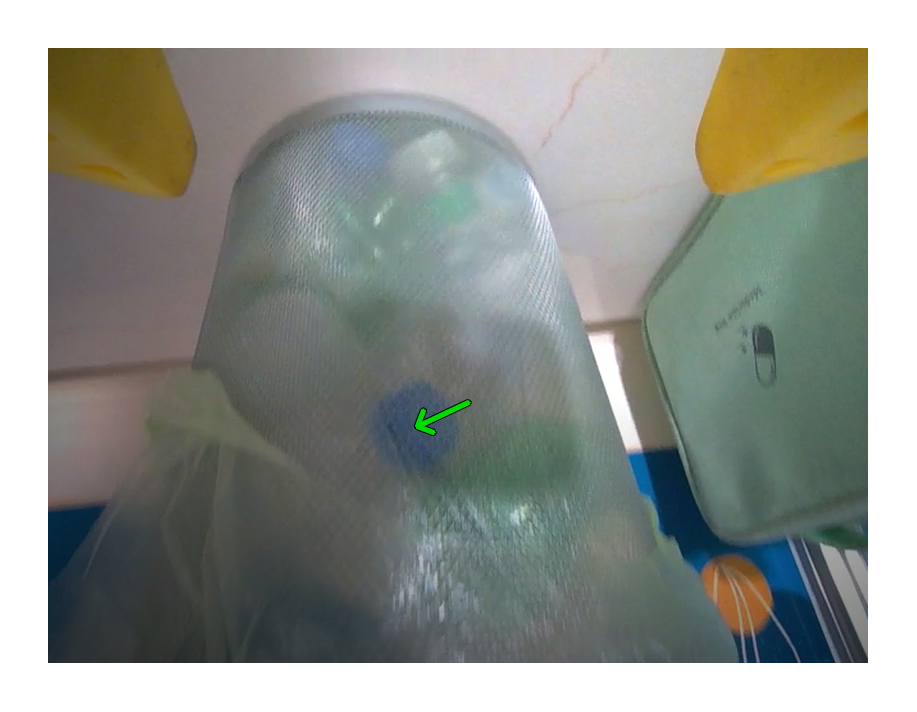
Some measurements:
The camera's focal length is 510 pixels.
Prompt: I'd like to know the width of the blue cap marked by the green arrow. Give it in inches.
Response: 1.3 in

